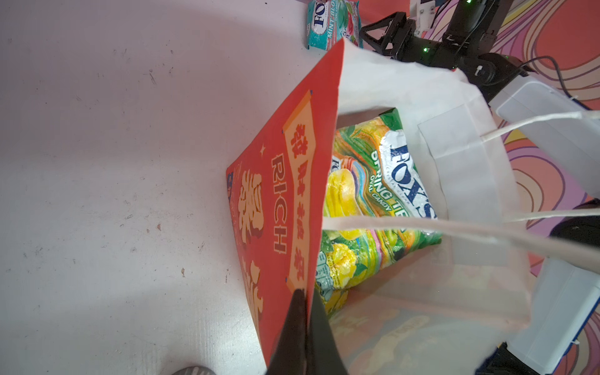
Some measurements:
the spot at column 519, row 181 z-depth	592 mm.
viewer distance to the spot at column 115, row 312	244 mm.
distance to the spot at column 523, row 40 minus distance to the spot at column 220, row 260	272 mm.
proximity winner the spot at column 255, row 343 vs the spot at column 224, row 80	The spot at column 255, row 343.
depth reading for the spot at column 193, row 28	338 mm.
Euclidean the spot at column 523, row 40–the spot at column 220, row 260	900 mm.
spatial distance the spot at column 193, row 28 to the spot at column 255, row 343	462 mm.
